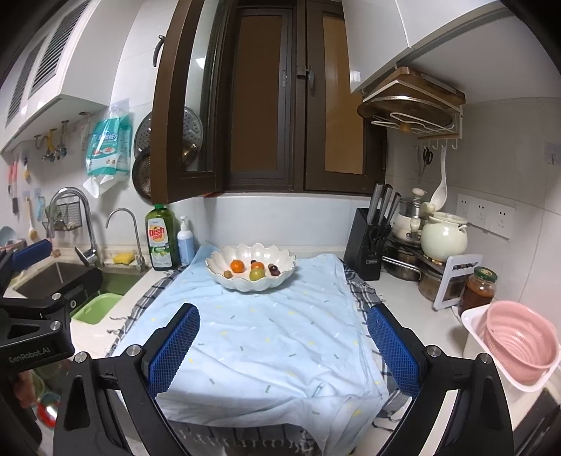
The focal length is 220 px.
Input: Distance of the light blue cloth at x=267, y=337 from the lens? Report lengths in mm. No need to be exact. Digits only.
Output: 435
Input: Report the depth value at the white scalloped bowl at x=251, y=253. Report lengths in mm. No need to be exact. Digits only.
Output: 799
Input: Seen from the camera, which is farther off, point x=299, y=418 or the knife block at x=368, y=246?
Output: knife block at x=368, y=246
Input: Any idea how far the white scalloped bowl at x=251, y=253 is from the light blue cloth at x=267, y=337? Report lengths in mm. No need to be exact. Digits only.
Output: 408
Input: How long would a straight line from point x=316, y=205 to the knife block at x=368, y=246 be? Report lengths in mm. No need to be exact. Digits only.
Output: 253
Input: Please tell me the depth of point x=422, y=133 as seen from the camera. Report lengths in mm. No need to be exact. Digits only.
Output: 599
